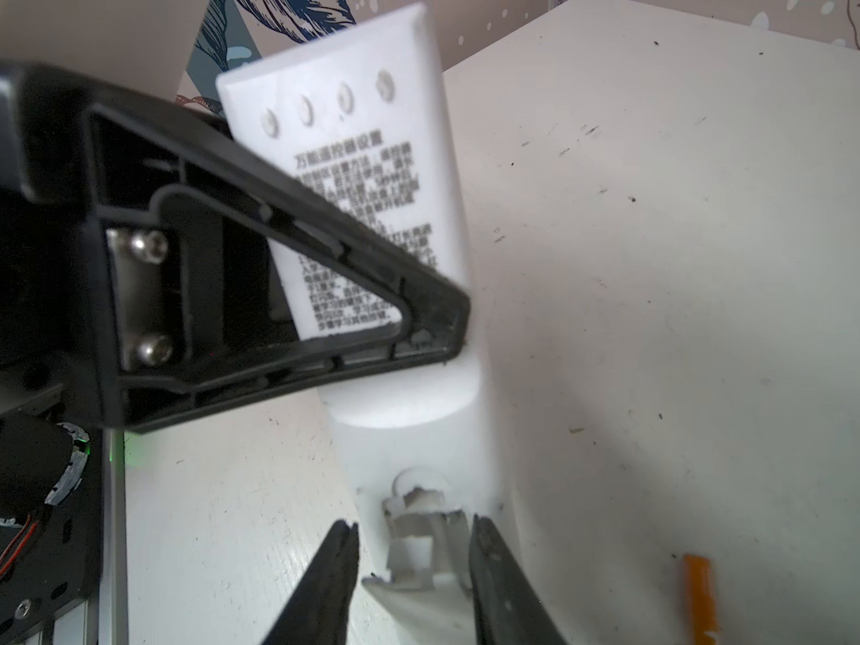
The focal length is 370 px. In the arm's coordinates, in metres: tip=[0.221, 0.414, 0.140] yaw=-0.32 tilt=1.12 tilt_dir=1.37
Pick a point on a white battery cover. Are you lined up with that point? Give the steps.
White battery cover: at (435, 621)
Spot straight below the gripper: (415, 541)
Offset right in the picture ≈ 0.001 m
Offset up in the picture ≈ -0.016 m
Picture right, in the arm's axes = (cos(yaw), sin(yaw)) = (cos(-0.32), sin(-0.32)) = (0.949, -0.315)
Picture up, in the arm's axes = (-sin(yaw), cos(yaw)) = (0.315, 0.949)
Move = offset right * picture right + offset up * picture up = 0.001 * (0.949, -0.315) + (-0.016) * (0.315, 0.949) = (-0.004, -0.015) m
New position = tip + move = (0.221, 0.414) + (-0.004, -0.015) = (0.217, 0.399) m
Length of the move = sqrt((-0.004)^2 + (-0.015)^2) = 0.016 m
Lined up (within 0.02 m)? 0.016 < 0.02, so yes
